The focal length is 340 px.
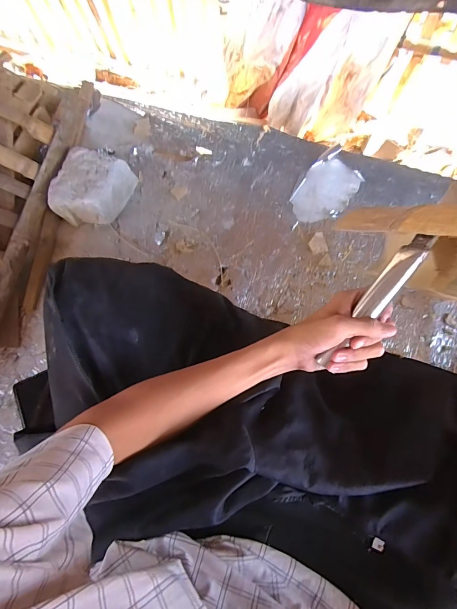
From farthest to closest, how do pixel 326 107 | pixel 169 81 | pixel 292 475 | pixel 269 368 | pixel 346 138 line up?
pixel 169 81 → pixel 346 138 → pixel 326 107 → pixel 269 368 → pixel 292 475

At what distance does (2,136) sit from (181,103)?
2.763 feet

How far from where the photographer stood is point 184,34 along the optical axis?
136.5 cm

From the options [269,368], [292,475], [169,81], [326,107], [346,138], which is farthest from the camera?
[169,81]

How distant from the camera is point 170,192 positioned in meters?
0.70

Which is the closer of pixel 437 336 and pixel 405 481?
pixel 405 481

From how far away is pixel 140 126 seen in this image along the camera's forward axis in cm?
74.7

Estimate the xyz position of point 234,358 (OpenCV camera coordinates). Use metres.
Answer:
(0.008, 0.068, 0.433)

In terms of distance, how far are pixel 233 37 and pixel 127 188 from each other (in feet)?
2.63

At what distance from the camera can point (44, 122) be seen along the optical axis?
26.49 inches

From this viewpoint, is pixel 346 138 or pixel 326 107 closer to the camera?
pixel 326 107

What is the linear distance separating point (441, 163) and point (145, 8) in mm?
1266

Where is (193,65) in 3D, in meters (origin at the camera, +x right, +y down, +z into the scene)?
(-0.153, -1.054, 1.497)

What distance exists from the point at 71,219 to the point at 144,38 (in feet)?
4.07

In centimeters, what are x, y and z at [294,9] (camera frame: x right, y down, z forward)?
(18.0, -81.0, 93.1)

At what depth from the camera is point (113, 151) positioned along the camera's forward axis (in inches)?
28.57

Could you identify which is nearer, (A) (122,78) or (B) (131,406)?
(B) (131,406)

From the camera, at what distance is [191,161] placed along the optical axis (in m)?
0.72

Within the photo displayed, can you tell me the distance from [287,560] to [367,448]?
0.528 feet

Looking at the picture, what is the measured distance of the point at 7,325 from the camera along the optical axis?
61.1 centimetres

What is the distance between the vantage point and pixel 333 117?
1.19 metres

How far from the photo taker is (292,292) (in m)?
0.65

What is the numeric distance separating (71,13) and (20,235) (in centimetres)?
146.3
